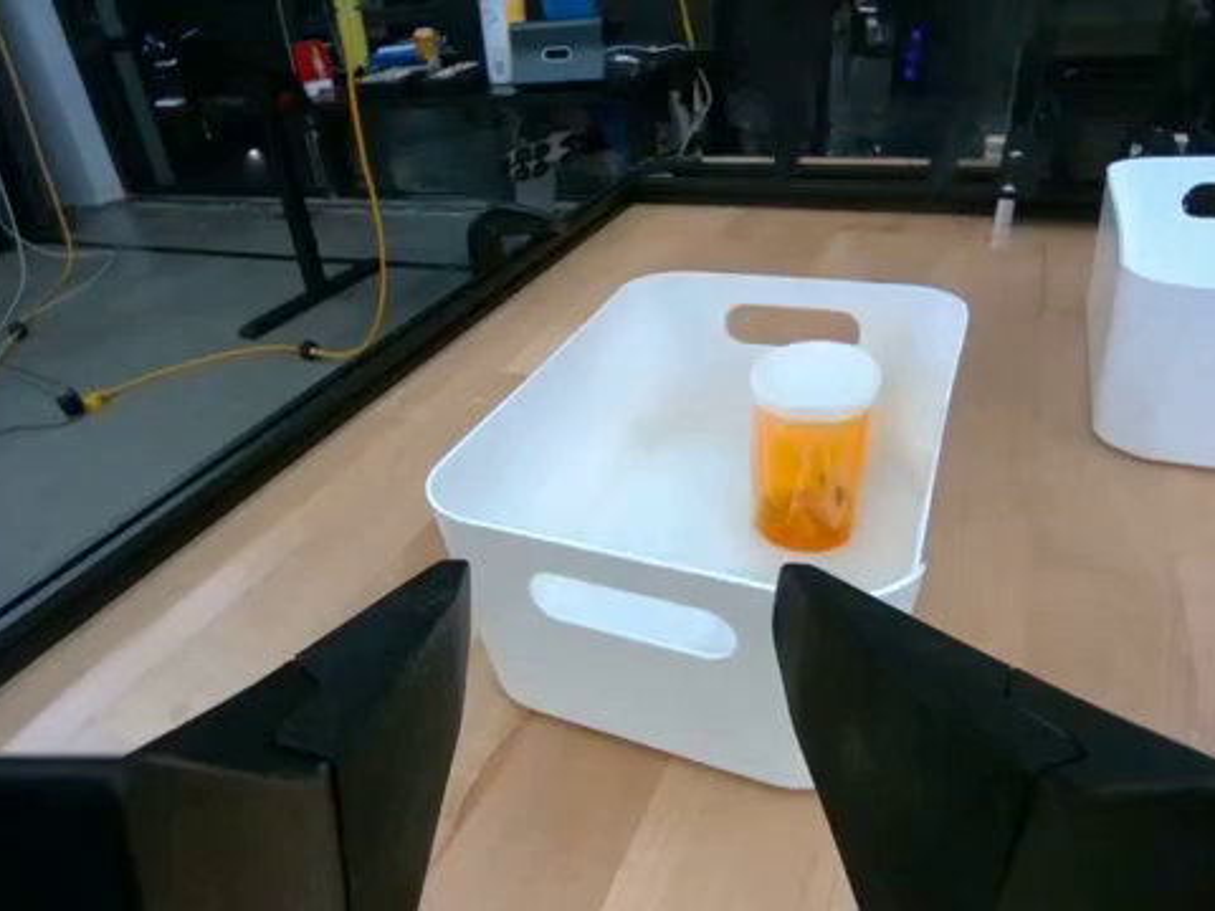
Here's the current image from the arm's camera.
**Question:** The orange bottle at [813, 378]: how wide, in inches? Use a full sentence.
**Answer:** The real-world width of the orange bottle at [813, 378] is close to 1.5 in.

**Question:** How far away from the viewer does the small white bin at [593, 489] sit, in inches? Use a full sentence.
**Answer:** The z-distance from the camera to the small white bin at [593, 489] is 13.8 in.

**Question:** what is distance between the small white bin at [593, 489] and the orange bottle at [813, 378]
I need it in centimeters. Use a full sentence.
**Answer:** The estimated distance from the orange bottle at [813, 378] to the small white bin at [593, 489] is 10.3 cm.

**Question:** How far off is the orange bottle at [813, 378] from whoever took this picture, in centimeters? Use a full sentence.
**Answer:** The orange bottle at [813, 378] appears at a camera distance of 29.8 cm.

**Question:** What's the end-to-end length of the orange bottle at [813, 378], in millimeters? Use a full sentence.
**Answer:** From one end to the other, the orange bottle at [813, 378] is roughly 79 mm.

